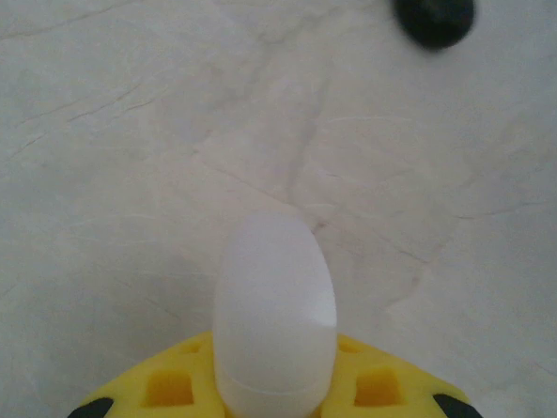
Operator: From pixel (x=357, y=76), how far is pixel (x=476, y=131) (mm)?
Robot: 84 millimetres
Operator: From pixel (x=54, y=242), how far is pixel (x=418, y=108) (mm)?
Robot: 177 millimetres
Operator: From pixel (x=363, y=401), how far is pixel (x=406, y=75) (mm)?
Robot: 174 millimetres
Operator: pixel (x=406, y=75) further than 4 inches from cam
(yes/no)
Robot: Yes
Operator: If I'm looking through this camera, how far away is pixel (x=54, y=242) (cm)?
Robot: 10.8 centimetres
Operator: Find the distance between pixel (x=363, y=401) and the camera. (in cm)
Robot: 7.0 centimetres
